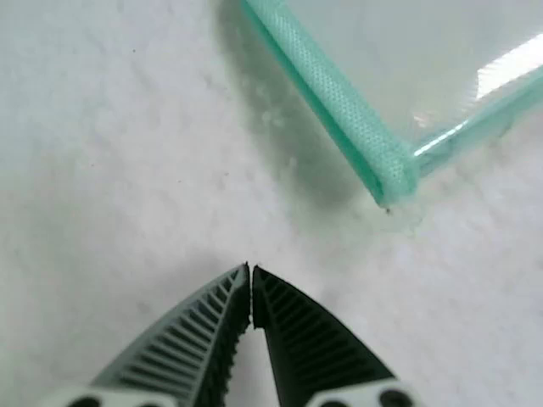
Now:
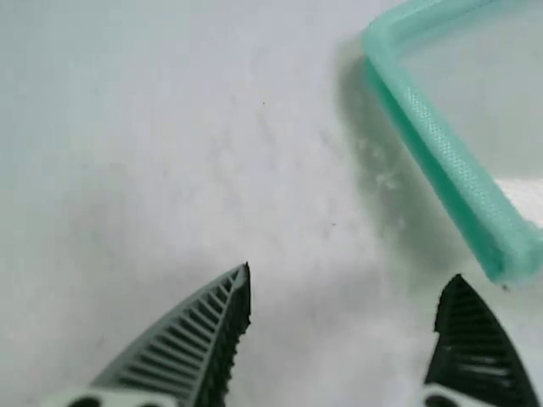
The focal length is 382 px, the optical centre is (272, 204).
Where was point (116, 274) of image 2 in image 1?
[3, 268]
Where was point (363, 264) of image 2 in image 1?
[262, 211]
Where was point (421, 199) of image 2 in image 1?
[313, 133]
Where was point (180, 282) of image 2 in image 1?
[73, 265]
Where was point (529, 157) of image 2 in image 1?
[416, 71]
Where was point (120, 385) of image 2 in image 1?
on the gripper
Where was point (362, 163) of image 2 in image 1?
[250, 103]
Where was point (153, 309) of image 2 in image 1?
[49, 298]
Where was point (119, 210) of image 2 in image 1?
out of view
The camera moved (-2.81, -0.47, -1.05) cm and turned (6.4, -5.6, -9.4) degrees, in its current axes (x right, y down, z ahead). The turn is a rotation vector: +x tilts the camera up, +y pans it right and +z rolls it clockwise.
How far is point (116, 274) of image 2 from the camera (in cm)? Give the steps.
In image 1: (3, 268)
Lens distortion: small
Corrected for the turn = (3, 268) rotated by (-6.4, 5.6, 9.4) degrees = (41, 267)
Parallax in x = 41 - 116 = -75 px
Pixels from centre = 41 - 272 = -231 px
Depth = (focal length × move right - pixels from centre × move ahead) / parallax = (382 × (-2.81) - (-231) × (-1.05)) / (-75) = (-1073.42 - 242.55) / (-75) = -1315.97 / (-75) = 17.5 cm
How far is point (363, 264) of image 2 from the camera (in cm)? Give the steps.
In image 1: (262, 211)
Lens distortion: small
Corrected for the turn = (262, 211) rotated by (-6.4, 5.6, 9.4) degrees = (295, 255)
Parallax in x = 295 - 363 = -68 px
Pixels from centre = 295 - 272 = 23 px
Depth = (focal length × move right - pixels from centre × move ahead) / parallax = (382 × (-2.81) - 23 × (-1.05)) / (-68) = (-1073.42 - (-24.15)) / (-68) = -1049.27 / (-68) = 15.4 cm
